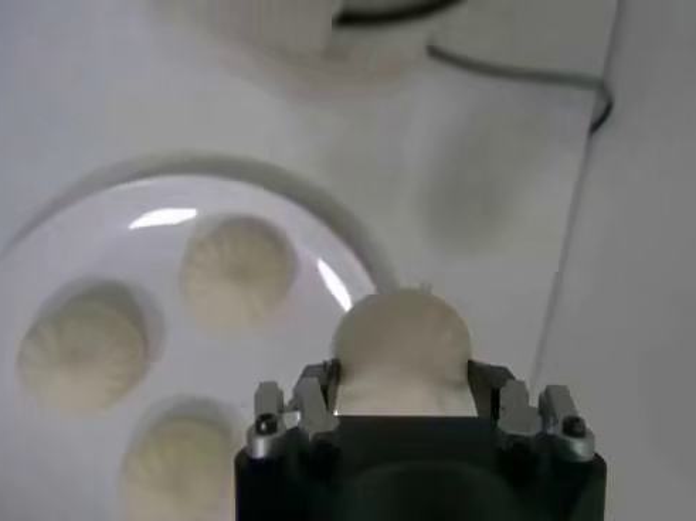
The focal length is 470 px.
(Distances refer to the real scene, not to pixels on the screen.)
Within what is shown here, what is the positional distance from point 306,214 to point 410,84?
0.534 feet

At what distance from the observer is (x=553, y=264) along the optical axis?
1.552 feet

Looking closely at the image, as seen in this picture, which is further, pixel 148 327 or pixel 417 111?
pixel 417 111

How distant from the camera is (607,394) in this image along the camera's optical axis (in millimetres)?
485

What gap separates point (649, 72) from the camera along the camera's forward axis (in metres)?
0.496

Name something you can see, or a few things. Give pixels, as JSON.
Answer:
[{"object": "bun", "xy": [401, 350]}]

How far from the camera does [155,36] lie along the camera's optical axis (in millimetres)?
400

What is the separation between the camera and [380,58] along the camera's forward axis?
438 mm

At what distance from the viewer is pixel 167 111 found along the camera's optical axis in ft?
1.317

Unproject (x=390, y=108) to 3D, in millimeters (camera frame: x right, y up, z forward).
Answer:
(41, 145, 440)

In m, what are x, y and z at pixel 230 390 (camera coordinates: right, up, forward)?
(-0.100, -0.111, 0.406)

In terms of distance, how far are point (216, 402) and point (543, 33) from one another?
0.487 m

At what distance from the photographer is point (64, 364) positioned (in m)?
0.379

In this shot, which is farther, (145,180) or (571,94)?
(571,94)

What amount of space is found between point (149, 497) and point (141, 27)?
385mm

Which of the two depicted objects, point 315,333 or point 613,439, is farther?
point 613,439

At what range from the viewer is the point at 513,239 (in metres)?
0.464

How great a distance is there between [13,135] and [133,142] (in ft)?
0.280
